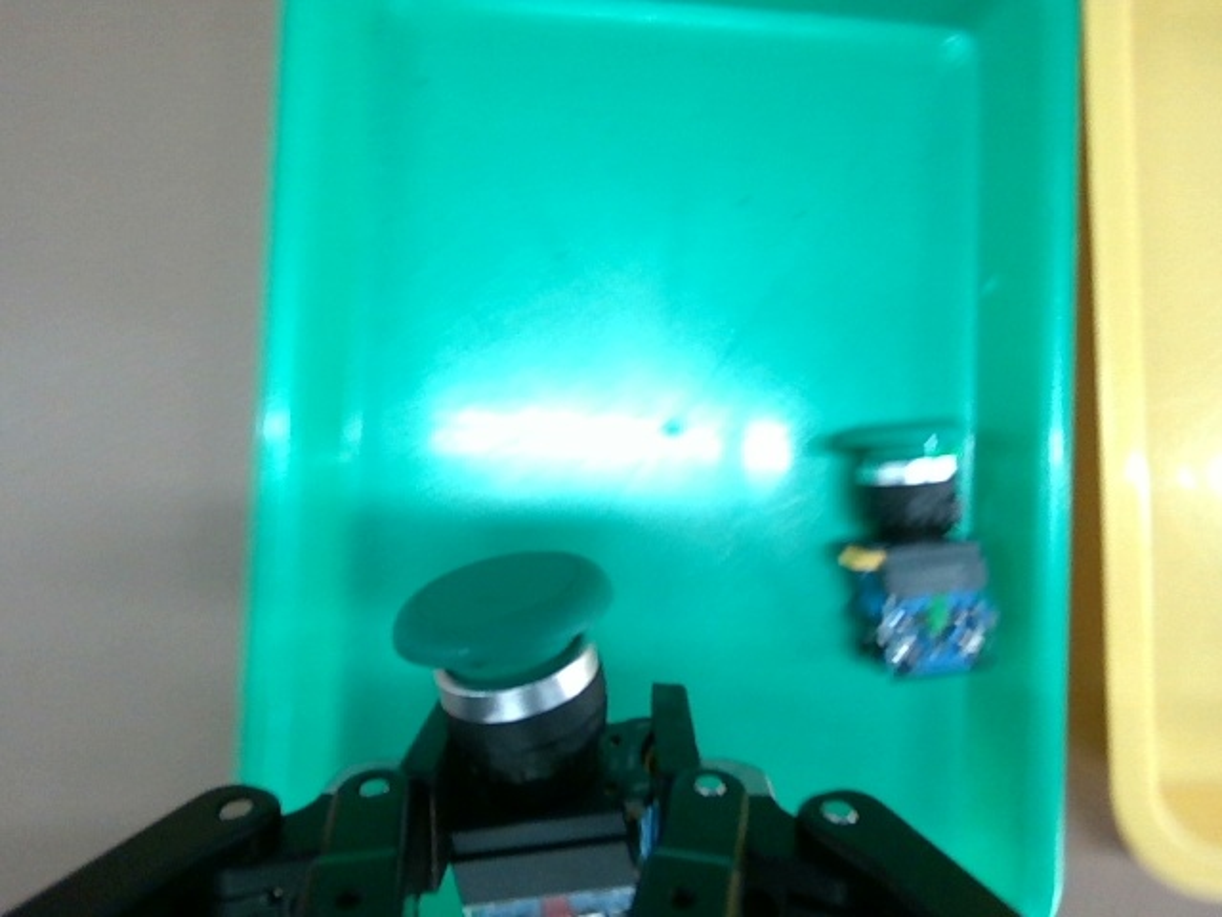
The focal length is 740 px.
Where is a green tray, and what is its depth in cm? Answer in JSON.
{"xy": [608, 256], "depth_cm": 25.1}
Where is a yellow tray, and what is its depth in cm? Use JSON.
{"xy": [1152, 48], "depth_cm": 26.7}
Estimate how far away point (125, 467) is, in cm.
23.6
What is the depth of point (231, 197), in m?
0.24
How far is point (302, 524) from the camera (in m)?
0.23
